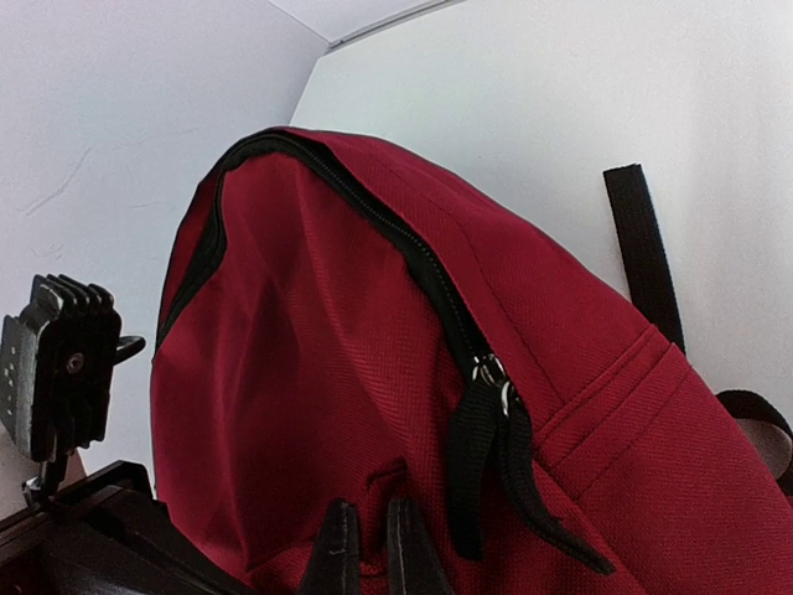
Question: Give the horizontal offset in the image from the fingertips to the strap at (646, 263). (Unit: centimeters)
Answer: 14.2 to the right

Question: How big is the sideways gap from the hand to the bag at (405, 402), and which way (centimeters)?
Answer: 0.2 to the right

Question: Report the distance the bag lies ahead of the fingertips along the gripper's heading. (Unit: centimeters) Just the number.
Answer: 1.8

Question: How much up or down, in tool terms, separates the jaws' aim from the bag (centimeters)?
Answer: 2.1 up

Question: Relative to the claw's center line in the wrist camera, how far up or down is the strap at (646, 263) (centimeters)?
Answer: 1.2 up

